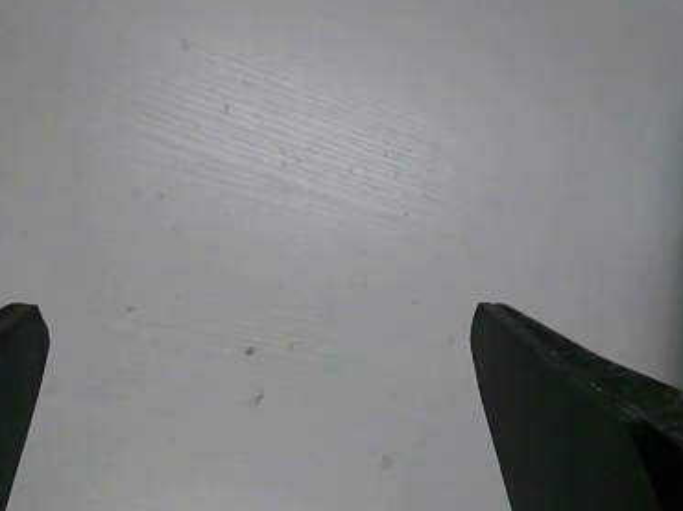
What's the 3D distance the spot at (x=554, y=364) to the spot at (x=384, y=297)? 0.323 m
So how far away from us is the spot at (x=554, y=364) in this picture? 0.111 m
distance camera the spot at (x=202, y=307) 0.390 m
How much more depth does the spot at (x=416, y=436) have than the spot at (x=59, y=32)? 0.077 m
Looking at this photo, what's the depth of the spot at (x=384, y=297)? 0.434 m
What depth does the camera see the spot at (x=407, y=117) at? 0.444 m
